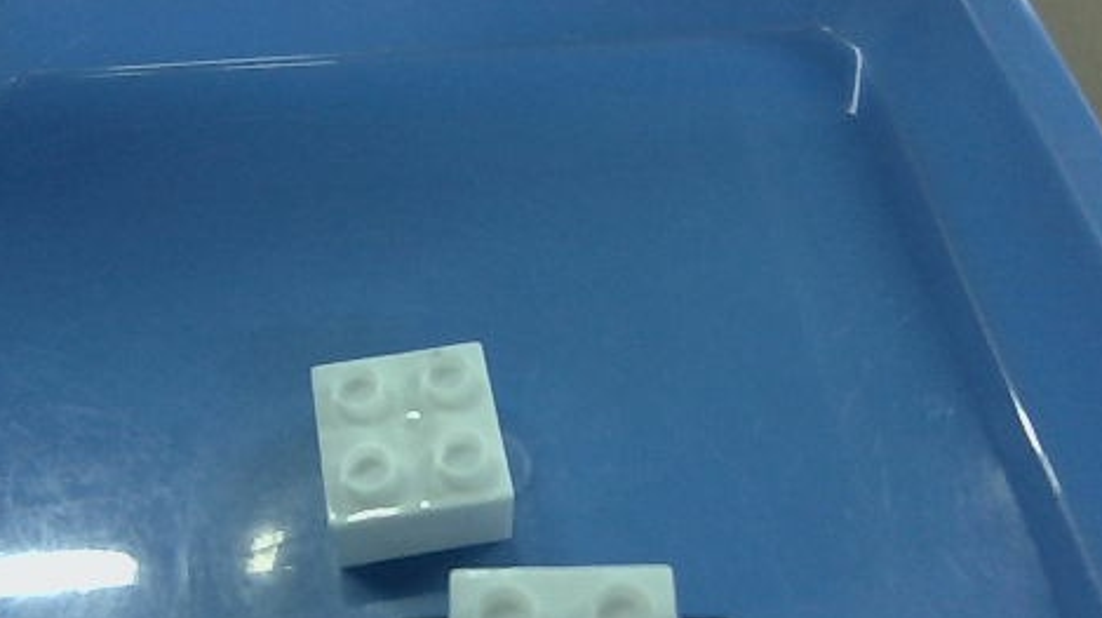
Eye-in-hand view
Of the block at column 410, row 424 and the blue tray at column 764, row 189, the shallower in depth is the block.
